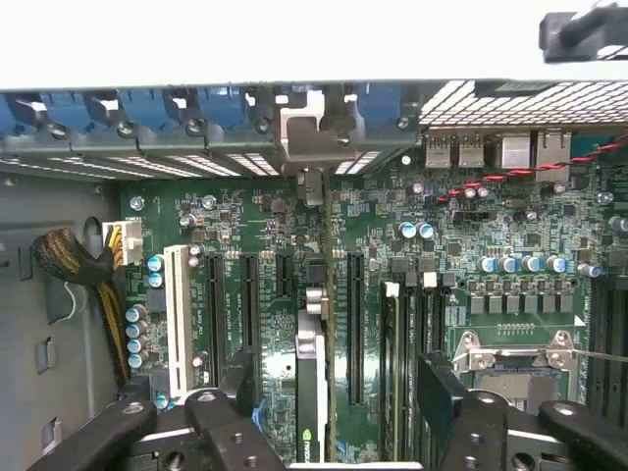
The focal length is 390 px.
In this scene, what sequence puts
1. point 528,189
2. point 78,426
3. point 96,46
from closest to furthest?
point 96,46 → point 78,426 → point 528,189

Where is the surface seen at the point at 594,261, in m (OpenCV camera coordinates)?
(0.166, 0.013, 0.225)

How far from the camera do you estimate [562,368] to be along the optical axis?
0.228 metres

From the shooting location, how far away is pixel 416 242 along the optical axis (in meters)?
0.225

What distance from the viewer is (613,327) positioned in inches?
8.91

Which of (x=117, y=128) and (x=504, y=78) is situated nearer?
(x=504, y=78)

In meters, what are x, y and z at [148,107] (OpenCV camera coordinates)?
(-0.043, -0.035, 0.101)

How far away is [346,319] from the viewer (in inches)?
8.95

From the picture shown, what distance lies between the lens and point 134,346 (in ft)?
0.730

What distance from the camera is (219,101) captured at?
101 millimetres

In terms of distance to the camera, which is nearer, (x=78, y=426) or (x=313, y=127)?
(x=313, y=127)

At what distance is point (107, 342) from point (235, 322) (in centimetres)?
7.3

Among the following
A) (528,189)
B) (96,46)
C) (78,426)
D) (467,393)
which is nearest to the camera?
(96,46)

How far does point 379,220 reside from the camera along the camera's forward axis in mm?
225

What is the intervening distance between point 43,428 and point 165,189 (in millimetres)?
130

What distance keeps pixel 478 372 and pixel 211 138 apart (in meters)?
0.203

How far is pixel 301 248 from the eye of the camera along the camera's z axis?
22.6cm

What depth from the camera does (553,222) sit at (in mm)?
224

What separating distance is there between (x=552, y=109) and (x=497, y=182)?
69 mm

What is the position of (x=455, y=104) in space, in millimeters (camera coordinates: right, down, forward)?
(55, -52, 148)

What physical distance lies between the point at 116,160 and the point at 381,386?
0.610 feet

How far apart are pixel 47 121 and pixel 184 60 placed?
0.067 m
